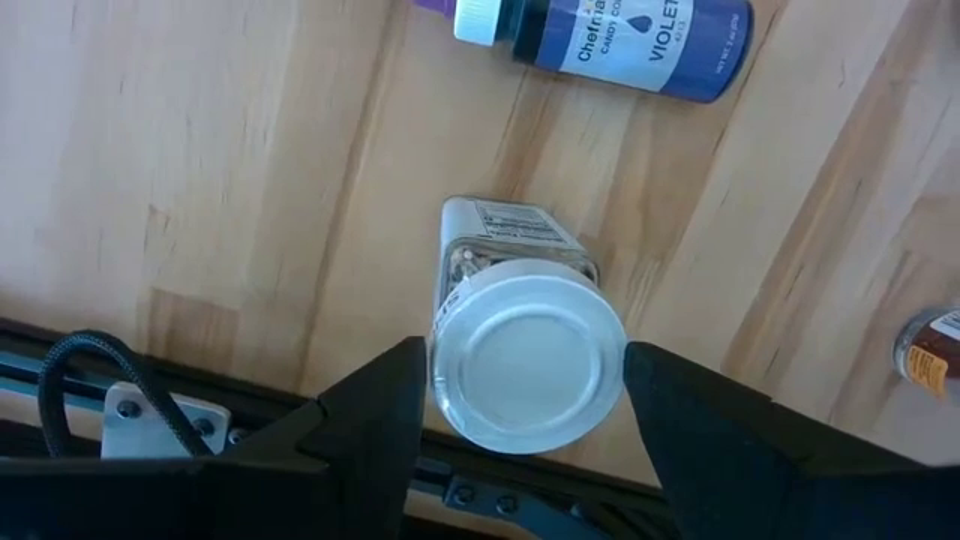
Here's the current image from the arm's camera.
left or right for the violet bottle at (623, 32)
right
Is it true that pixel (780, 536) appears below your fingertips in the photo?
yes
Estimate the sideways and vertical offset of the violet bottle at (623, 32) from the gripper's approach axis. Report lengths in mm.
right: 29 / up: 73
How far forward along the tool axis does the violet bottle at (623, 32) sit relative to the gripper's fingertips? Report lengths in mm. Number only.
56
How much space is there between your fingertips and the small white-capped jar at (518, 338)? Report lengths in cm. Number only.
1
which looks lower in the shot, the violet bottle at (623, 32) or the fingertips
the fingertips
